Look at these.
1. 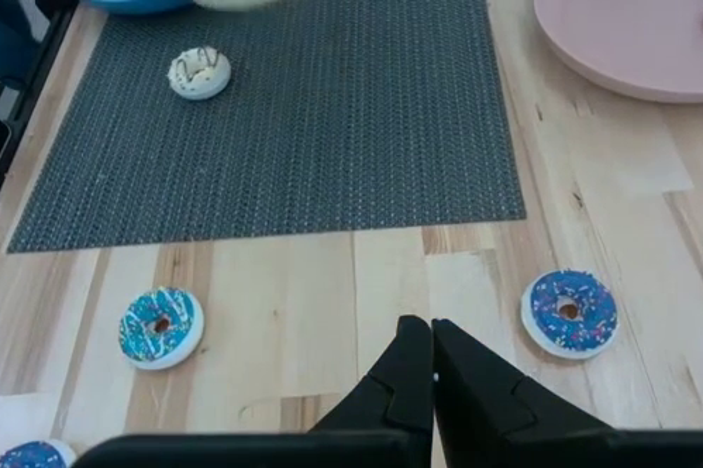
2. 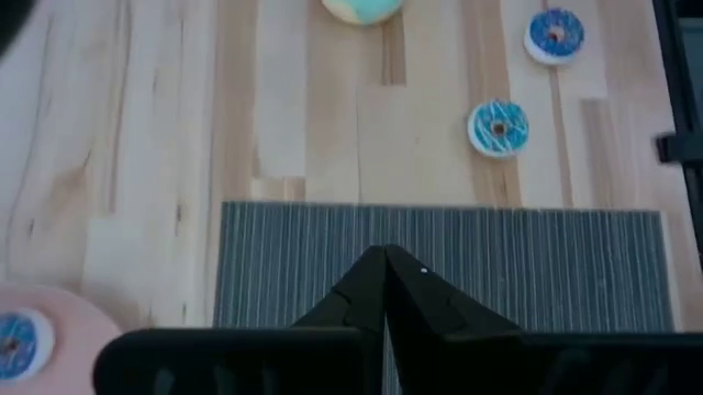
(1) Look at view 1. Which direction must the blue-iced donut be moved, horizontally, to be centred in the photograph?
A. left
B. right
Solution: B
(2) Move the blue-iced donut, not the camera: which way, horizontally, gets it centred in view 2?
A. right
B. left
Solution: B
